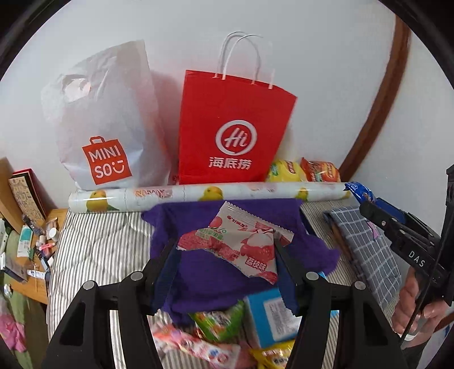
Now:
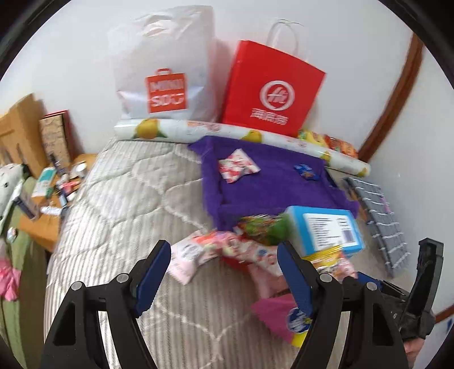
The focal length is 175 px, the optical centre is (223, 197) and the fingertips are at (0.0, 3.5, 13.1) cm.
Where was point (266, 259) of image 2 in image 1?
[219, 358]
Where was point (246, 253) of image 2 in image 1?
[200, 353]
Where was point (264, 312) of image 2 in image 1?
out of view
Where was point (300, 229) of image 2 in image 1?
[259, 320]
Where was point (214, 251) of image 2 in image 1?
[173, 346]
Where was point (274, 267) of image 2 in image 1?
[226, 365]
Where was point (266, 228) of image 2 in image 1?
[221, 325]
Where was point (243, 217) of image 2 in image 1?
[198, 313]
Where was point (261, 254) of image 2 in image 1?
[213, 354]
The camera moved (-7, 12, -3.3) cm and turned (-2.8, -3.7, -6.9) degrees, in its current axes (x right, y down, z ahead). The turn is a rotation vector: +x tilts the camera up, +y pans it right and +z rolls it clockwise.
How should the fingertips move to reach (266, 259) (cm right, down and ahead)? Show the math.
Match in image 1: (219, 358)
Lens distortion: too large to triangulate
Estimated depth ≈ 19.2 cm
Right of the camera ≈ 5.1 cm
Down from the camera ≈ 7.3 cm
From the fingertips = (right, down, depth) − fingertips = (5.1, 7.3, 19.2) − (0.0, 3.5, 13.1) = (5.1, 3.8, 6.1) cm
Between the fingers? no
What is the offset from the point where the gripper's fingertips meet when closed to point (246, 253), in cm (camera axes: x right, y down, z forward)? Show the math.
Match in image 1: (200, 353)
Lens distortion: too large to triangulate
Estimated depth ≈ 20.2 cm
Right of the camera ≈ 2.8 cm
Down from the camera ≈ 6.8 cm
From the fingertips = (right, down, depth) − fingertips = (2.8, 6.8, 20.2) − (0.0, 3.5, 13.1) = (2.8, 3.3, 7.1) cm
Between the fingers? no
